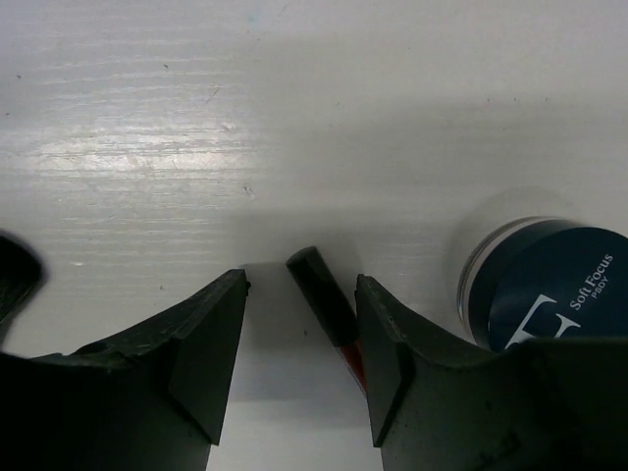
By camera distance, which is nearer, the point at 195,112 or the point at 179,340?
the point at 179,340

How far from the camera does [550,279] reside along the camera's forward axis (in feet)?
0.427

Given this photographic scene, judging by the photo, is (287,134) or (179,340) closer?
(179,340)

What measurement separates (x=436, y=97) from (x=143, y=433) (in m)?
0.137

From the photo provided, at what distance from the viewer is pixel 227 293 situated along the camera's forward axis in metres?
0.120

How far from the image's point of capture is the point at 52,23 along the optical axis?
5.18 inches

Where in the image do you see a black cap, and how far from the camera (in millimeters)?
(324, 299), 143 millimeters

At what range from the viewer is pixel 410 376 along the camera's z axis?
0.063 m

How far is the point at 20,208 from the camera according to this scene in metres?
0.143

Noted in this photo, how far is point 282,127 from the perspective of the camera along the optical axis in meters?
0.142

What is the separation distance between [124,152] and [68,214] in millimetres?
32

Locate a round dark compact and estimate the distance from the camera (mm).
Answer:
(549, 285), 131 mm

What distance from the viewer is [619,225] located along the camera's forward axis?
0.155 metres

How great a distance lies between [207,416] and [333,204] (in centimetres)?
8.4

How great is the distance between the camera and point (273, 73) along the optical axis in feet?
0.452

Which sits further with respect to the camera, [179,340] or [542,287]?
[542,287]

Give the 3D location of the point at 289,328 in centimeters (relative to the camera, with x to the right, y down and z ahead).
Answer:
(-1.0, 3.6, 15.7)

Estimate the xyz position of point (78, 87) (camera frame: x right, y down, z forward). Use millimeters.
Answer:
(-84, -54, 136)

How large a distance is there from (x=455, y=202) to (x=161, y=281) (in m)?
0.119
